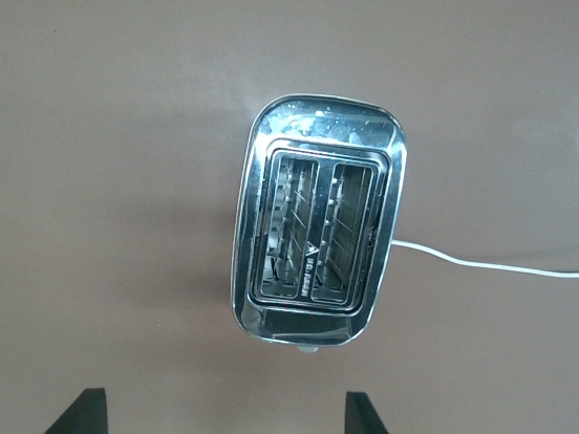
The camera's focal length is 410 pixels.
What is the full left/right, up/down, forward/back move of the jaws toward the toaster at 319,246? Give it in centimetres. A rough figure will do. 8 centimeters right, 4 centimeters up and 25 centimeters forward from the fingertips.
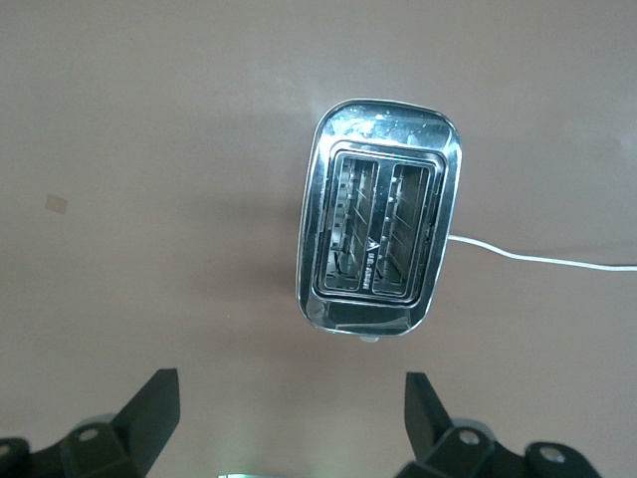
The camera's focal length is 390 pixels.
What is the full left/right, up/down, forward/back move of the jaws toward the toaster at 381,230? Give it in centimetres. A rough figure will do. 8 centimeters right, 4 centimeters up and 25 centimeters forward from the fingertips.
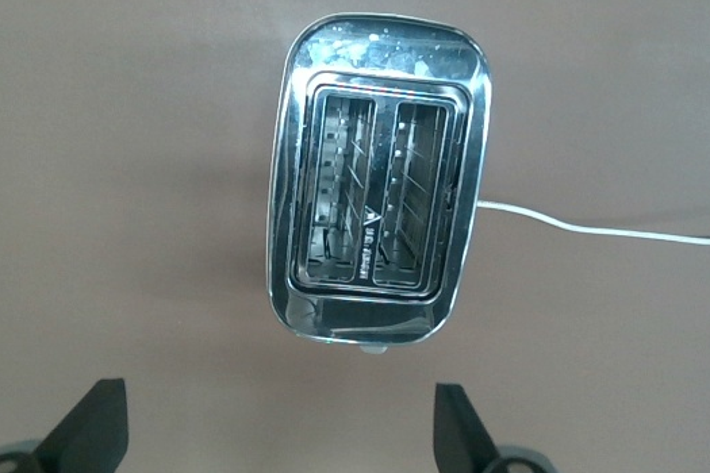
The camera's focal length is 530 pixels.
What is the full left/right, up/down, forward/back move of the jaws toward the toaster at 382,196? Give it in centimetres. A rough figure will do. 6 centimeters right, 4 centimeters up and 23 centimeters forward from the fingertips.
